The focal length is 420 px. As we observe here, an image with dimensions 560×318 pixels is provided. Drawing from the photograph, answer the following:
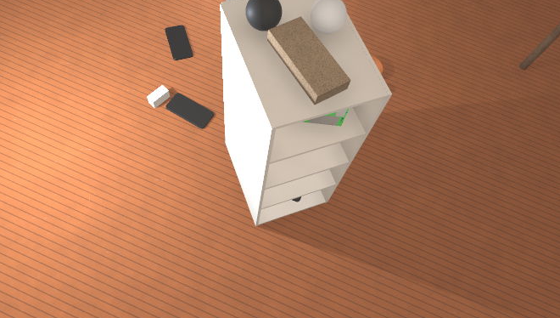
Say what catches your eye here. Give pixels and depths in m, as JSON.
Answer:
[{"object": "ball", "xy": [328, 14], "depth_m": 0.757}, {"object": "phone", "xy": [178, 42], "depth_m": 1.474}, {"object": "box", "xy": [308, 59], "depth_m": 0.746}]

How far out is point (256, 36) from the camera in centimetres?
79.3

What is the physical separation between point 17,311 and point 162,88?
738 millimetres

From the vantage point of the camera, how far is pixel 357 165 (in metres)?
1.349

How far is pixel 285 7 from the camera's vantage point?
83.1cm

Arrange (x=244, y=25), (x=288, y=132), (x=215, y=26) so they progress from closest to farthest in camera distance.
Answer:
(x=244, y=25) < (x=288, y=132) < (x=215, y=26)

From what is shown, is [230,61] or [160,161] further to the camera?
[160,161]

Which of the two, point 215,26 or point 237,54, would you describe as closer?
point 237,54

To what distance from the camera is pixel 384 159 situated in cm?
136.8

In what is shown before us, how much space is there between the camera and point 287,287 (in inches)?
45.83

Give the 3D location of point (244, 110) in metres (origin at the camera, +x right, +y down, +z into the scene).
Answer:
(-0.074, -0.102, 0.887)

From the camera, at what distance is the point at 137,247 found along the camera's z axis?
117.0cm

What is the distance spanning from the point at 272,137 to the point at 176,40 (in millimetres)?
894

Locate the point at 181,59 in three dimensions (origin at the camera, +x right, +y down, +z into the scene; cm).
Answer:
(-33.8, -34.1, 145.2)

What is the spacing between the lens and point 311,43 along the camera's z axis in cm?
76.2

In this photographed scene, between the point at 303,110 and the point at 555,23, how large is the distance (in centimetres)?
151.3

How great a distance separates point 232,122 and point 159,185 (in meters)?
0.335

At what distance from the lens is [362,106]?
0.873 m
